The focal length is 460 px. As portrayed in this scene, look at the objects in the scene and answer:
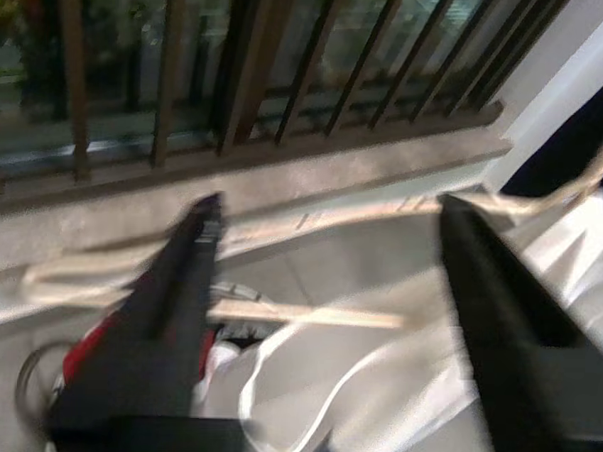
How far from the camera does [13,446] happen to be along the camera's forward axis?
789 mm

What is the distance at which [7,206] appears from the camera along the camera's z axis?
69.9 cm

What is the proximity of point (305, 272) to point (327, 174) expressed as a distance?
0.301m

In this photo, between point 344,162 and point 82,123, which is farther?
point 344,162

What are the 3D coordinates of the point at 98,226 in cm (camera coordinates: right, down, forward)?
(-34.8, 0.1, 77.7)

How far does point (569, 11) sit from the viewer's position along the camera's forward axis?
109.8cm

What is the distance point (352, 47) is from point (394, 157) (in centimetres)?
35.1

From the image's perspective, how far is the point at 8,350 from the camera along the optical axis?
0.871 metres

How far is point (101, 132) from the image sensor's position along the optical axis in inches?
31.33

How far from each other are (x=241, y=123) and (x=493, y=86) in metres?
0.749

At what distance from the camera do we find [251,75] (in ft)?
2.584

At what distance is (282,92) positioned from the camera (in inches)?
34.52

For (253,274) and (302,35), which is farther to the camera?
(253,274)

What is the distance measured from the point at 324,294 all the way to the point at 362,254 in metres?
0.188

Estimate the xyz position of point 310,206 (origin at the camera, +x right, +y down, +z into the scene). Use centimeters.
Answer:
(2.0, -4.4, 102.8)

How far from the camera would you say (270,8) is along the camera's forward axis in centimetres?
69.0

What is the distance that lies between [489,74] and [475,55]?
0.443 feet

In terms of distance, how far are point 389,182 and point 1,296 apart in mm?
848

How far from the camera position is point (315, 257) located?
1.250m

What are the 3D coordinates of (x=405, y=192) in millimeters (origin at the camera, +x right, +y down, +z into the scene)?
(294, -95, 1317)

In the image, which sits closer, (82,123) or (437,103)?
(82,123)
